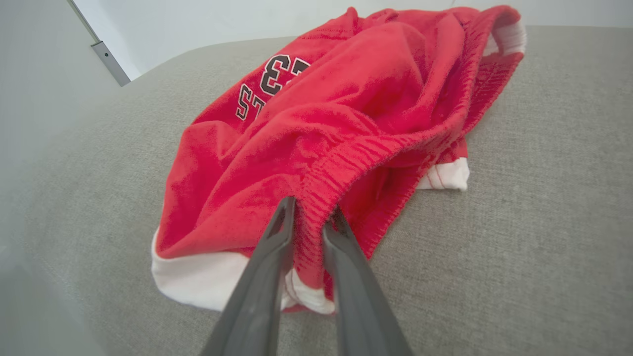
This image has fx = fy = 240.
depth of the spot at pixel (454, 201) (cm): 13
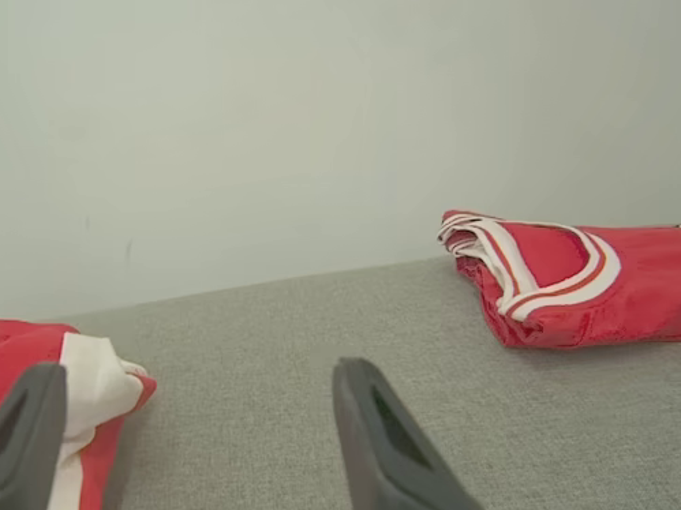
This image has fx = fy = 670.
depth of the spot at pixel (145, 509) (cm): 26
